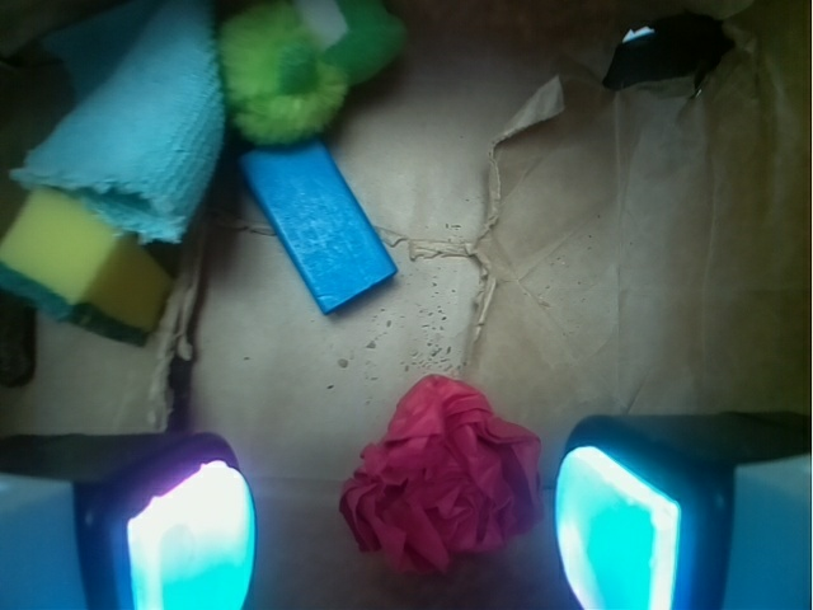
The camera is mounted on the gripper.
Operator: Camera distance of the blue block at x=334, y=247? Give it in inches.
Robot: About 5.6 in from the camera.
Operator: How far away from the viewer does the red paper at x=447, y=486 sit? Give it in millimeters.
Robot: 116 mm, roughly.
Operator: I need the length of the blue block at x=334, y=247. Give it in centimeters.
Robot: Somewhere around 5.8 cm.
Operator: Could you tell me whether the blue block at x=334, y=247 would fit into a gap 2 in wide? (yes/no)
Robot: yes
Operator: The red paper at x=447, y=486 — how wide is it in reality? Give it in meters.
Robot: Around 0.045 m across.
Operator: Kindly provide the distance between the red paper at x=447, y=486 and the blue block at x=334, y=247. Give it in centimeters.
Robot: Just about 8.3 cm.
